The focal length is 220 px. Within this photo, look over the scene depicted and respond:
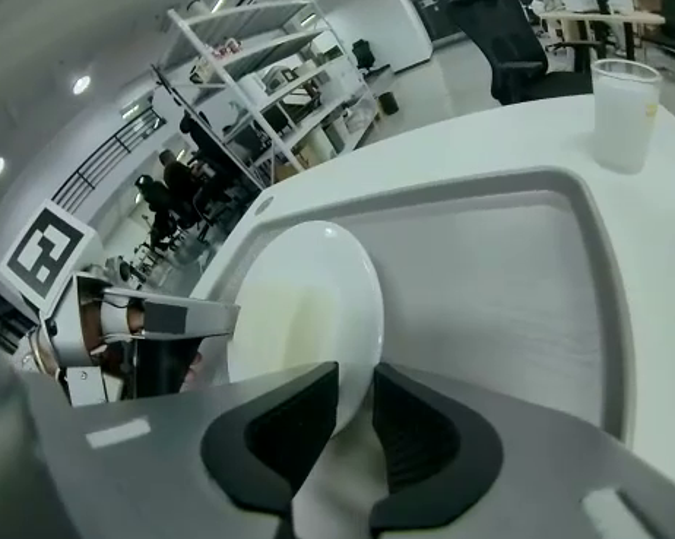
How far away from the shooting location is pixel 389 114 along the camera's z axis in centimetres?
205.8

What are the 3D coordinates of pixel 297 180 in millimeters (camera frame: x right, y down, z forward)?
(-66, -143, 340)

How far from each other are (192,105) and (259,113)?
579mm

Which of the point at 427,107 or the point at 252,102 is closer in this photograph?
the point at 252,102

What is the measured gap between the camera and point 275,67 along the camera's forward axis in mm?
1193

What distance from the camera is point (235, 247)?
0.324 metres

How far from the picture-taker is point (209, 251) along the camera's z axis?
72.70 inches

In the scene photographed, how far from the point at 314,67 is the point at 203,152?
44.16 inches

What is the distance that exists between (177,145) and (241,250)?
6697 millimetres

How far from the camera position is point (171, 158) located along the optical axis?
182.8 cm

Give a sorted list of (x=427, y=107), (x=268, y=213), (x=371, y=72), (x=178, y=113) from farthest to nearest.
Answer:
1. (x=178, y=113)
2. (x=371, y=72)
3. (x=427, y=107)
4. (x=268, y=213)

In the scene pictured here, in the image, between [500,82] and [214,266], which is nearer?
[214,266]

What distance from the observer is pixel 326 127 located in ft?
4.877

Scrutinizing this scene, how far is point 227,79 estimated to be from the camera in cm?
85.6

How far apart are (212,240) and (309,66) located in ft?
5.810

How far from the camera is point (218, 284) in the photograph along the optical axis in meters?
0.303

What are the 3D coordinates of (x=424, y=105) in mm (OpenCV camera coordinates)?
(825, -1616, 1754)

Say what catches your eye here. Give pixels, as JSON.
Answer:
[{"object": "plate", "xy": [309, 311]}]
